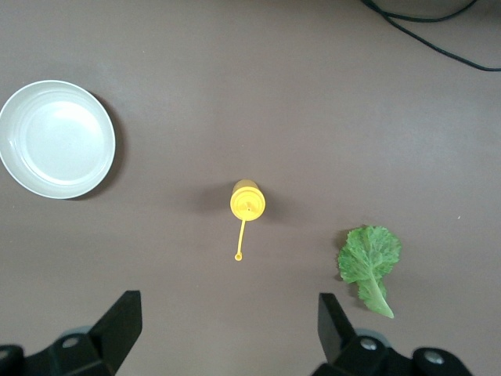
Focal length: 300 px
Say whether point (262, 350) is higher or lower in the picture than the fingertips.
In the picture, point (262, 350) appears lower than the fingertips.
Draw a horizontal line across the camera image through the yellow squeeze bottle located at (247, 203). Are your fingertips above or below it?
In the camera image, the fingertips are below the yellow squeeze bottle located at (247, 203).
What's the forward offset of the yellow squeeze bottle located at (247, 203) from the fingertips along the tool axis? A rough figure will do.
24 cm along the approach axis.
